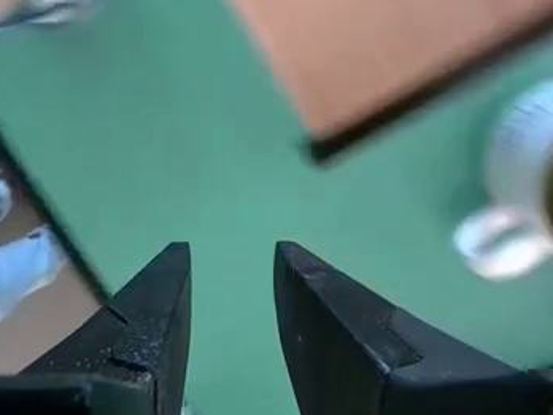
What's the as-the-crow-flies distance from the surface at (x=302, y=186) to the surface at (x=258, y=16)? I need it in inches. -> 7.0 inches.
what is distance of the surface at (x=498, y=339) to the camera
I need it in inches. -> 15.4 inches.
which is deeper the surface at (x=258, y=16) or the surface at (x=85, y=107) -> The surface at (x=85, y=107).
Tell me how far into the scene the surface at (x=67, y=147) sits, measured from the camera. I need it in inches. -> 15.0 inches.
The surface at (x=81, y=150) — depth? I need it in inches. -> 15.0 inches.
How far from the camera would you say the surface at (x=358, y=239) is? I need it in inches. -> 15.0 inches.
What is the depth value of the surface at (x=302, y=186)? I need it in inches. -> 14.8 inches.
